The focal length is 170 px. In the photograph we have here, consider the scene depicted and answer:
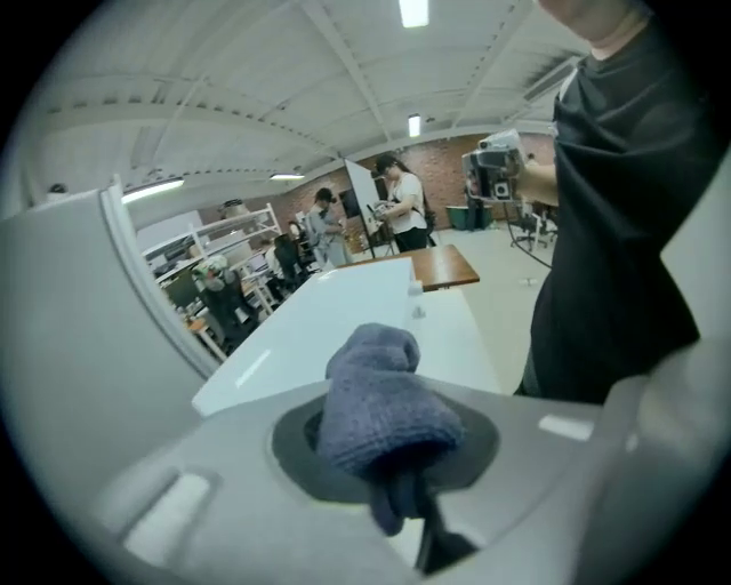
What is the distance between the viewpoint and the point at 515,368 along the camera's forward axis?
2.944 feet

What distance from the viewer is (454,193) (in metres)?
3.764

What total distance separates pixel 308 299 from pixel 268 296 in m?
2.825

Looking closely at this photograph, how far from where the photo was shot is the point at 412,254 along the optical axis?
1.287 metres

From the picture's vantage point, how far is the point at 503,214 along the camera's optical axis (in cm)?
362.1

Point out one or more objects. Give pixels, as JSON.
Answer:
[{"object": "bunched cloth", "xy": [384, 399]}]

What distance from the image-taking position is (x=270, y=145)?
2280mm

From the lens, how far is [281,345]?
236 mm

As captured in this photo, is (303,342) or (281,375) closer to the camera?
(281,375)

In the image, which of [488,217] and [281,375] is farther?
[488,217]

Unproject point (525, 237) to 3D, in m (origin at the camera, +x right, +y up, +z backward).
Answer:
(2.595, 0.920, -2.265)

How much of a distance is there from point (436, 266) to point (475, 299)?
0.976 m

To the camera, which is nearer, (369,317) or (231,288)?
(369,317)

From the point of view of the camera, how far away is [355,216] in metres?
4.447

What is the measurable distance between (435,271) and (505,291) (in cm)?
124.4

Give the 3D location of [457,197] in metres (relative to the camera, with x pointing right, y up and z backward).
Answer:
(2.149, 2.391, -3.780)

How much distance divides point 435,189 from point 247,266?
454.5 cm

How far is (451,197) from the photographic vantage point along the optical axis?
3817 mm
